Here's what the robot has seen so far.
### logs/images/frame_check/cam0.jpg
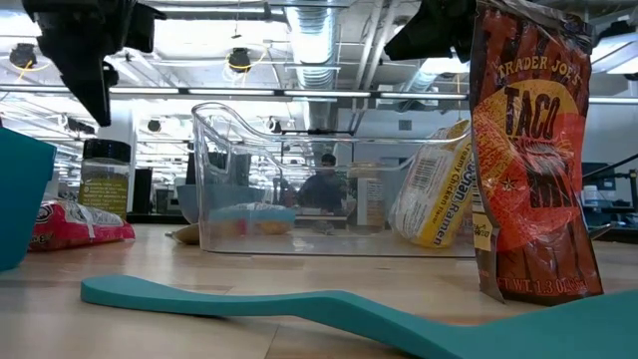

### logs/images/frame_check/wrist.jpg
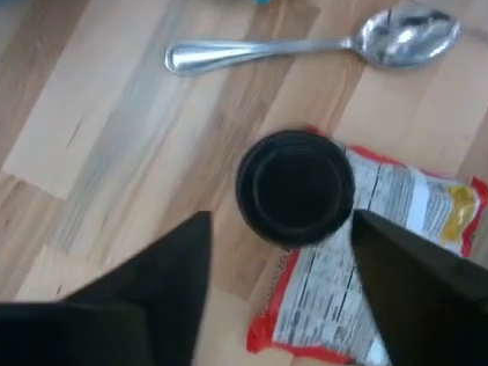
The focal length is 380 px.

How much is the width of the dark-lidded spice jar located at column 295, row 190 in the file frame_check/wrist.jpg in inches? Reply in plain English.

1.8 in

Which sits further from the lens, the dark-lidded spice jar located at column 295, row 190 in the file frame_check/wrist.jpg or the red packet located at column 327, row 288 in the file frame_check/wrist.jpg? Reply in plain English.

The more distant is the red packet.

